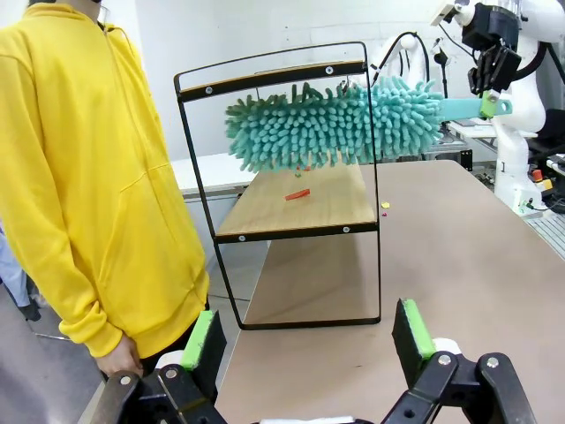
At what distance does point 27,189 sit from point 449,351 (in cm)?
49.7

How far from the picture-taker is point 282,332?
17.46 inches

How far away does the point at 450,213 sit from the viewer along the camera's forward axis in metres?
0.682

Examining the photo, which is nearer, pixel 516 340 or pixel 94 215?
pixel 516 340

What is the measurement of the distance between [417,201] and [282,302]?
1.535 ft

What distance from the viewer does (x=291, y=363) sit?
1.268ft

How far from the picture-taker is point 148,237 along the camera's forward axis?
1.820 ft

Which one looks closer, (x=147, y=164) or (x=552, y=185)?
(x=147, y=164)

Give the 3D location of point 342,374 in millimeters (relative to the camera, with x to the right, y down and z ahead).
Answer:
(65, 179, 357)

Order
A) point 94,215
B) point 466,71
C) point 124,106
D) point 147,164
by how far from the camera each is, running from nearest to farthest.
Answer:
point 94,215
point 124,106
point 147,164
point 466,71

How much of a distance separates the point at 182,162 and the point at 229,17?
7.344ft

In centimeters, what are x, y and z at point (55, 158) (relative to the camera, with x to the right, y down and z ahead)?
(-36.3, -10.8, 39.2)

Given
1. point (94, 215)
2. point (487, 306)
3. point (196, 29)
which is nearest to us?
point (487, 306)

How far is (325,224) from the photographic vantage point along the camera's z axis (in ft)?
1.230

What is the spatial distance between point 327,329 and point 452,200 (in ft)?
1.701

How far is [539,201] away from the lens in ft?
2.798

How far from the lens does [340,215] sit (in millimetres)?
391

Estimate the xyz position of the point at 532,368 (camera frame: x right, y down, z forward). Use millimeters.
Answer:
(302, 175, 285)

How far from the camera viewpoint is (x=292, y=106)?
13.59 inches

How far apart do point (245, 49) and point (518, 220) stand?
3294 millimetres

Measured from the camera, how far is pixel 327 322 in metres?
0.437

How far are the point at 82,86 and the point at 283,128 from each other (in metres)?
0.352

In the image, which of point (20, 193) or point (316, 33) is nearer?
point (20, 193)
